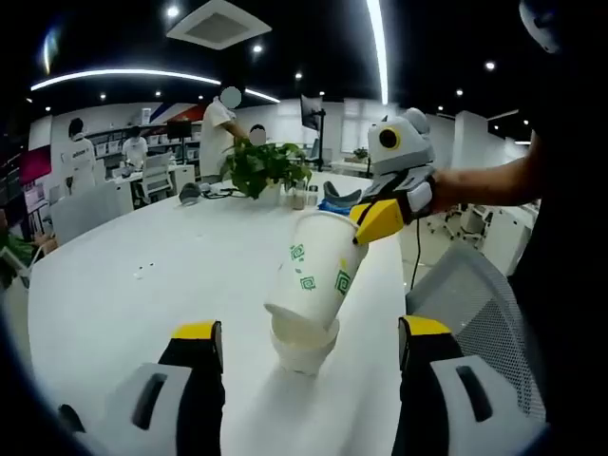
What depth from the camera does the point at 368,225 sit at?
0.155 metres

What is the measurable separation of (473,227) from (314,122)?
287.8 cm

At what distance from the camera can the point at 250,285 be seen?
1.322ft

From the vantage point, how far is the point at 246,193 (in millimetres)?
821

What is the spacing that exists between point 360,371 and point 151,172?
3126 mm

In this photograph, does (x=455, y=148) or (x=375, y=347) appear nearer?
(x=375, y=347)

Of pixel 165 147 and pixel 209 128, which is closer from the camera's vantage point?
pixel 209 128

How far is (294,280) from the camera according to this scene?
0.449ft

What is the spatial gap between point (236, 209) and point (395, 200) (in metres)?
0.793

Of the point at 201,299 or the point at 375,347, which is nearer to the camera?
the point at 375,347

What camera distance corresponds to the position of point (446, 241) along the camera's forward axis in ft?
8.068

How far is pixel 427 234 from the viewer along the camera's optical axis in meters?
2.703

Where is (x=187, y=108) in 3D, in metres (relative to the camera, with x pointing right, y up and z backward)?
(-3.667, 3.599, -4.483)

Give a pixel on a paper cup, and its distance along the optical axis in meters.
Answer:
(302, 350), 0.166 meters

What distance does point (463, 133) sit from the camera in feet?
10.636

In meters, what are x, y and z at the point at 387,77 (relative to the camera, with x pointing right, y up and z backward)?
(1.497, 2.863, -2.823)

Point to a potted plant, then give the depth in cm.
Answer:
(261, 166), 73.0 cm

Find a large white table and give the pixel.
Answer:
(123, 285)

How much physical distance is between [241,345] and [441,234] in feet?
10.858

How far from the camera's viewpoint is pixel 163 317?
0.902 ft
